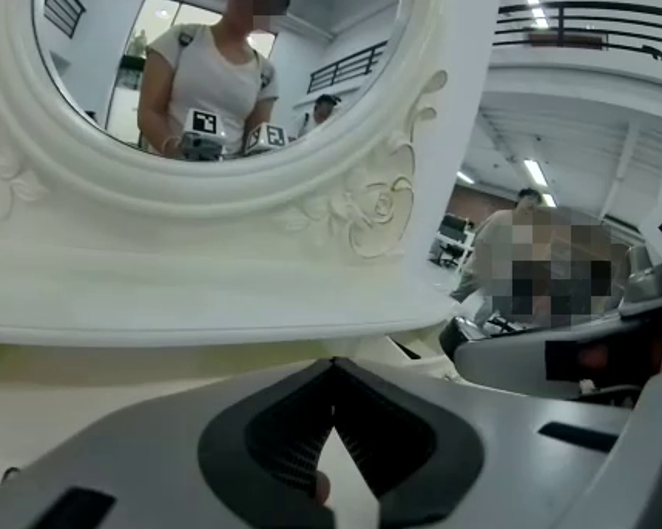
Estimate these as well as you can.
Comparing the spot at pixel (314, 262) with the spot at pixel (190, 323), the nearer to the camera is the spot at pixel (190, 323).
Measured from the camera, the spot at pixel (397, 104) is 25 centimetres away.
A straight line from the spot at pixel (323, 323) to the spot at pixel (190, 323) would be 10 centimetres long.
